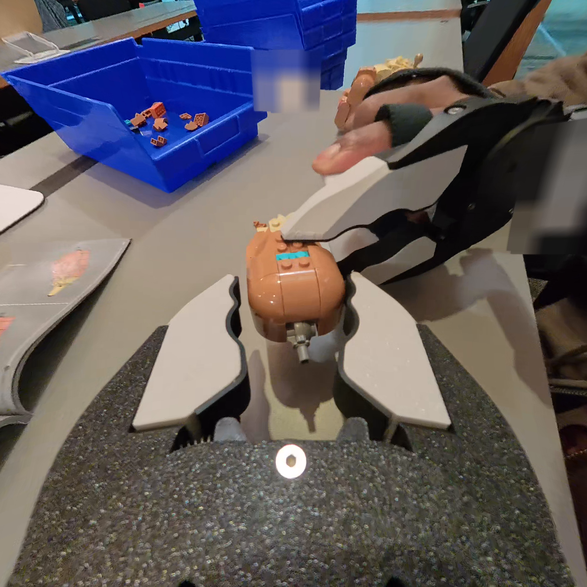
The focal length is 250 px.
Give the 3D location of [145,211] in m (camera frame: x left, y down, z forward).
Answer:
(0.184, -0.102, 0.306)

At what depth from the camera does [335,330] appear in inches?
7.72

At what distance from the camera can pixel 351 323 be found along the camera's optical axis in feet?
0.32

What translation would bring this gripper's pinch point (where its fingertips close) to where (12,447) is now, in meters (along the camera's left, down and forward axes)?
(0.185, 0.111, 0.018)

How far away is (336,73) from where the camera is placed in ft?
1.95

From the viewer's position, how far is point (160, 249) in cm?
26.4

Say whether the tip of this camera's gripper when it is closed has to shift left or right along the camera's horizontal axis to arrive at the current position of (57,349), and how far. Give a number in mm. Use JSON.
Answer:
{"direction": "left", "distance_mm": 193}

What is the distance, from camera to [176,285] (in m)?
0.23

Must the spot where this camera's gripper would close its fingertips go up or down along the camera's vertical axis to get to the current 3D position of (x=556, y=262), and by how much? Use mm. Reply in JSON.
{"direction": "up", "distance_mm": 27}

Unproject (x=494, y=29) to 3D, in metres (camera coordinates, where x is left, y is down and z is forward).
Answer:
(-0.529, -0.695, 0.647)

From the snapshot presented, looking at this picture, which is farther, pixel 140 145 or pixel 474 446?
pixel 140 145

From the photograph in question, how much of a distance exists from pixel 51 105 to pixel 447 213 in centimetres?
47.5

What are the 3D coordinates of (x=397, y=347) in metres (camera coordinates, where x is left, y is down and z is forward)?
(-0.034, 0.018, 0.081)

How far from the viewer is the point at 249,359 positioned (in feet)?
0.61

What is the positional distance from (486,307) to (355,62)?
92.0cm

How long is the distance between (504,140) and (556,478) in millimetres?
181

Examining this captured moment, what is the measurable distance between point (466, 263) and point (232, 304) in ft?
0.73

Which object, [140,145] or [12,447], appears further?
[140,145]

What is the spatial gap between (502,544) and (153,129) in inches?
23.51

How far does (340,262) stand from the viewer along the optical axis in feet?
0.52

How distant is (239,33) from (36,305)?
652 millimetres

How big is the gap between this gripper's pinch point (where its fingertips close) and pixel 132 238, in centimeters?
23.1

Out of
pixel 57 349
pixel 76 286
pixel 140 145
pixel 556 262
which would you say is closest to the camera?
pixel 57 349

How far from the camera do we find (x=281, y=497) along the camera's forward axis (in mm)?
45

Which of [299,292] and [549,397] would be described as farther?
[549,397]

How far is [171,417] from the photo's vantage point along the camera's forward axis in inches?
2.43

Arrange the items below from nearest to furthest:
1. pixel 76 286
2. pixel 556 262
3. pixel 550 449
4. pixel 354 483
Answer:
pixel 354 483
pixel 550 449
pixel 76 286
pixel 556 262
